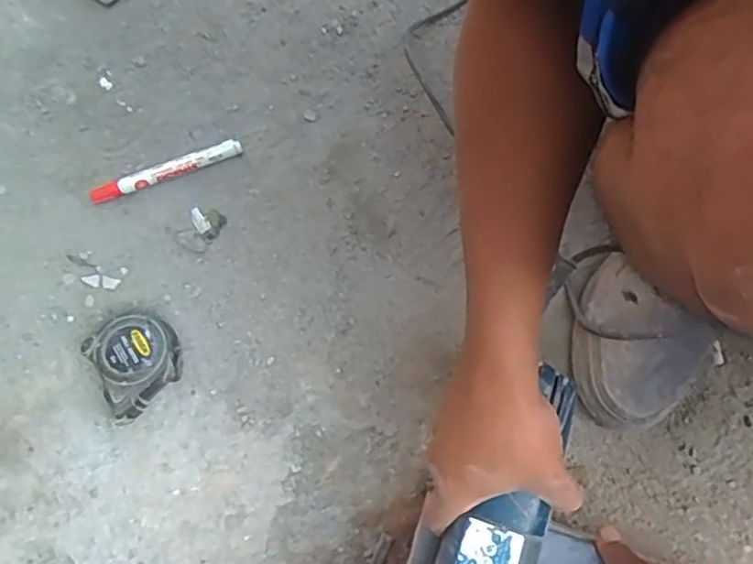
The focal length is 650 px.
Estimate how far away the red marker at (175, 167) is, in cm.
61.8
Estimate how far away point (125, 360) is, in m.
0.537
